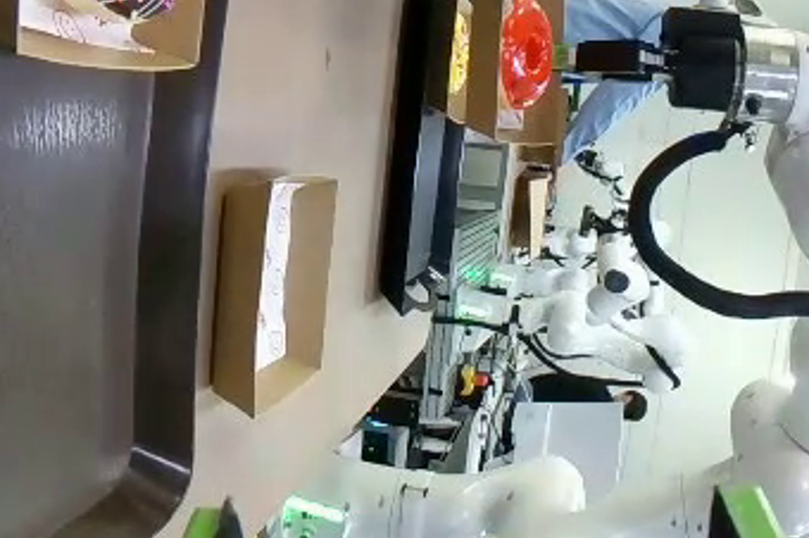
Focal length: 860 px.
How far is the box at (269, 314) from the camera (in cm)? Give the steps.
Physical span ≈ 15.8 cm
Endpoints: (261, 411), (281, 176)
Span in pixels = √((281 - 261)² + (411 - 176)²) = 236 px
Depth = focal length × physical span / span in pixels = 860 × 15.8 / 236 = 57.6 cm
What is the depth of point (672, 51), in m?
0.72
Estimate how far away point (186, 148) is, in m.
0.40
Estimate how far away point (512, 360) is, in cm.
323.2
